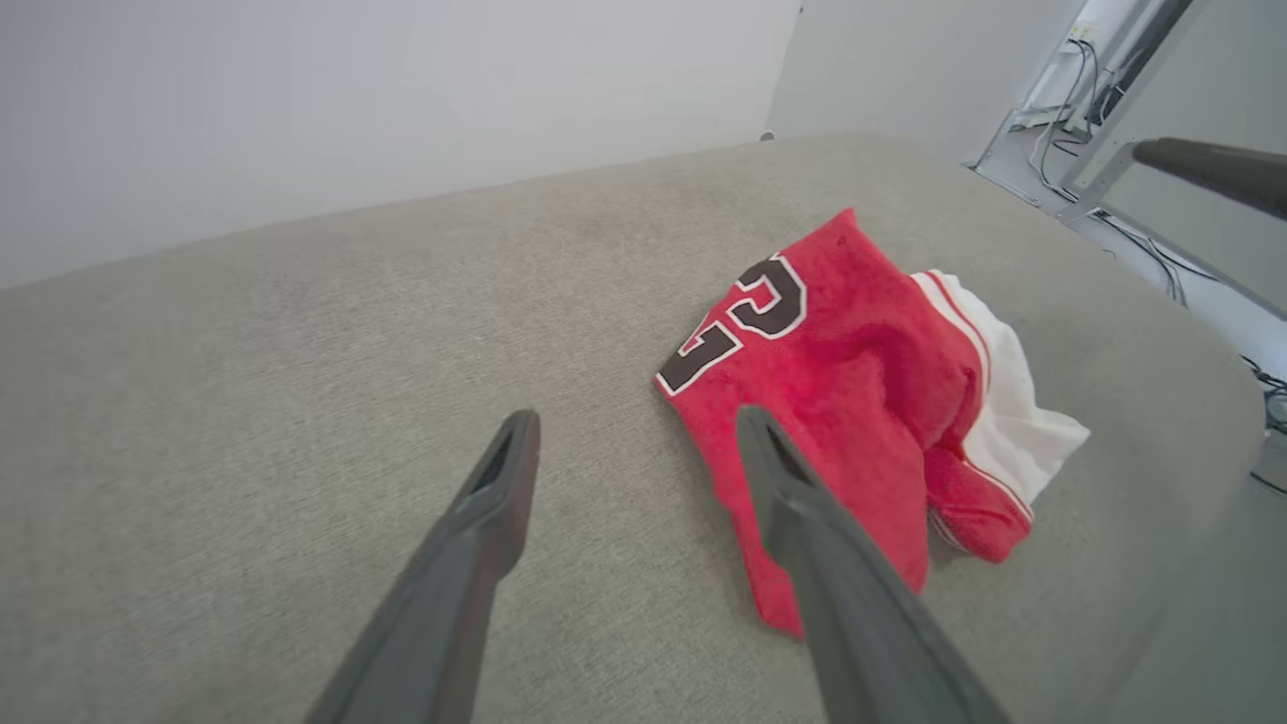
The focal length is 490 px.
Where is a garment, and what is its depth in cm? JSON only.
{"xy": [842, 343], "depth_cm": 24.4}
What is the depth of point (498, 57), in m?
0.49
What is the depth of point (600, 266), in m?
0.34
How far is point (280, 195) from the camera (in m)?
0.45
